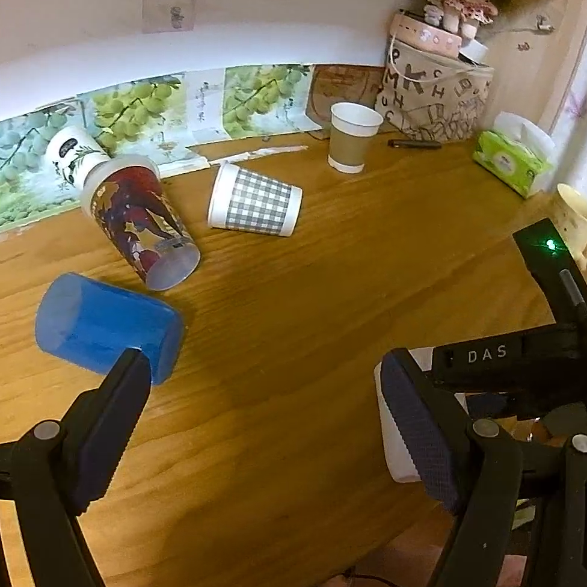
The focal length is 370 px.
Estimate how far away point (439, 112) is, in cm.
55.1
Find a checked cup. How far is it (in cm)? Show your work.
Pixel: (254, 207)
Opposite edges: (211, 192), (299, 210)
Apparent size = √((299 - 211)² + (210 - 192)²) = 90 px
Real size ≈ 8.6 cm
Distance from the camera = focal length × real size / apparent size = 370 × 8.6 / 90 = 35.4 cm
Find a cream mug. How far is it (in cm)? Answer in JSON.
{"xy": [577, 225], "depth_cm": 36.8}
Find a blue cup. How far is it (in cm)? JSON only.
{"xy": [107, 328], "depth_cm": 23.5}
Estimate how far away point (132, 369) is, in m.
0.100
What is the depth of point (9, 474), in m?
0.059
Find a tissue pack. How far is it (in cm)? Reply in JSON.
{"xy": [510, 159], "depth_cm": 50.9}
